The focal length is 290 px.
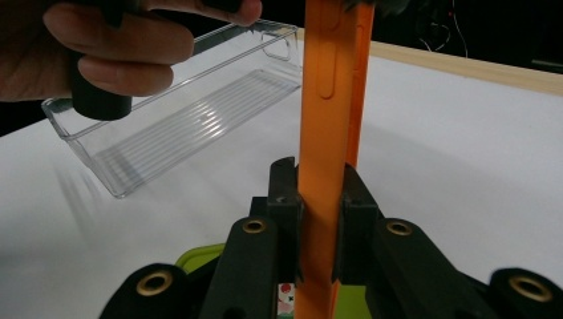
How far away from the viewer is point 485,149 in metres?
0.244

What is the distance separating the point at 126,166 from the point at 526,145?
0.374 meters

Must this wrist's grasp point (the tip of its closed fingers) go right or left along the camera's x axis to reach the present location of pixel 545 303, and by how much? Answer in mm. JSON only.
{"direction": "right", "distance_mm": 36}

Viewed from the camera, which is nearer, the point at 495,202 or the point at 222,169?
the point at 495,202

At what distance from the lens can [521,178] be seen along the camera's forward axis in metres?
0.216

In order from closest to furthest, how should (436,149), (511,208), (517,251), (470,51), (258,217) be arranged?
(258,217) → (517,251) → (511,208) → (436,149) → (470,51)

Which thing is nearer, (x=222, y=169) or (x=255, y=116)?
(x=222, y=169)

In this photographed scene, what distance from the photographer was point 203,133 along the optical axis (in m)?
0.328

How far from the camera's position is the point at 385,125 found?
0.289m

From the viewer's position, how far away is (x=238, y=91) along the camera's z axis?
1.286ft

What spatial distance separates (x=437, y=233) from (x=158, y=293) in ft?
0.632

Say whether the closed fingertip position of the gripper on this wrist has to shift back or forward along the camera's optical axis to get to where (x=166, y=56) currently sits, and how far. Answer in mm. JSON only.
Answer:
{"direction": "forward", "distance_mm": 33}

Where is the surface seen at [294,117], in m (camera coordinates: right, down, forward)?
(0.014, -0.047, 0.325)

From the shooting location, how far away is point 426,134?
26.9 cm

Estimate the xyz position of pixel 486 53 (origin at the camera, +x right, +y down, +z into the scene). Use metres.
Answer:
(0.919, -0.472, 1.281)

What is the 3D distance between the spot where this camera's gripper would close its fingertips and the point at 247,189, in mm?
147

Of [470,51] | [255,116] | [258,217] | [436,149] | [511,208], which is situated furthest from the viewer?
[470,51]

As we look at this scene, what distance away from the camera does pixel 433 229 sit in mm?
197

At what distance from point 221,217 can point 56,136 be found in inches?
11.91

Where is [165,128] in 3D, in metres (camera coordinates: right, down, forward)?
(-0.141, -0.038, 0.350)

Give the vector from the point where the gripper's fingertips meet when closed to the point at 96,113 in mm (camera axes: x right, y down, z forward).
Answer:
(-113, -32, 50)

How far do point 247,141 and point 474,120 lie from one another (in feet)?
0.732

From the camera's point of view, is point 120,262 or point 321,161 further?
point 120,262

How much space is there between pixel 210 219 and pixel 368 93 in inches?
9.04

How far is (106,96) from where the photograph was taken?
15.6 centimetres

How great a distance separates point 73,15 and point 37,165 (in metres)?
0.303

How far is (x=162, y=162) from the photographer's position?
299mm
